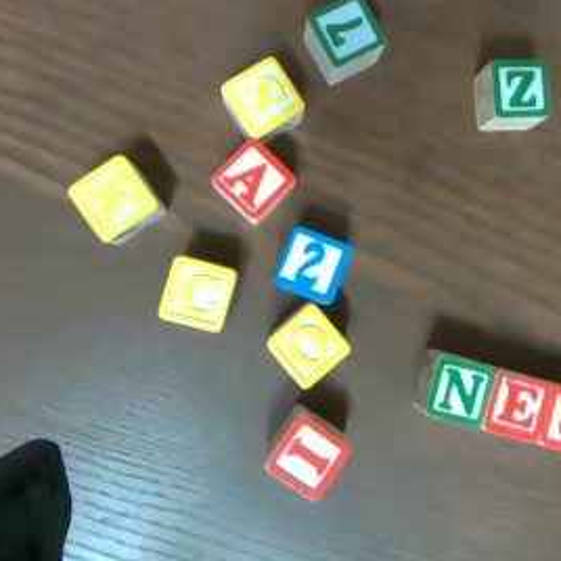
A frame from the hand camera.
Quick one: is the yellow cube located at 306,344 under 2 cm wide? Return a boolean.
false
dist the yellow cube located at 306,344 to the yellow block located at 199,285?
around 5.6 cm
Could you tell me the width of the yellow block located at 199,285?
around 2.9 cm
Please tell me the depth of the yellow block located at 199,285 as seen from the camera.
around 31.4 cm
